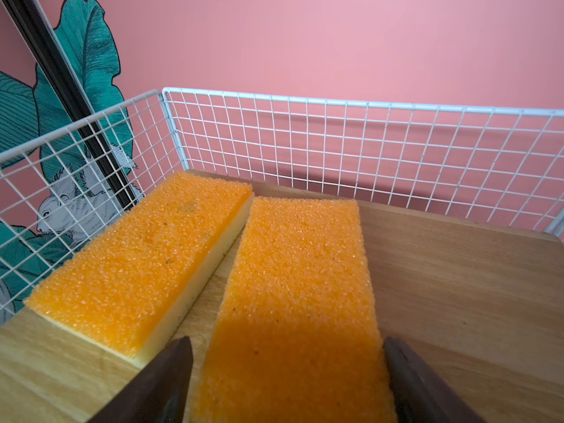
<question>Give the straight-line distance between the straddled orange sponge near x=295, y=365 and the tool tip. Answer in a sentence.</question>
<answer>The straddled orange sponge near x=295, y=365 is 0.9 cm away.</answer>
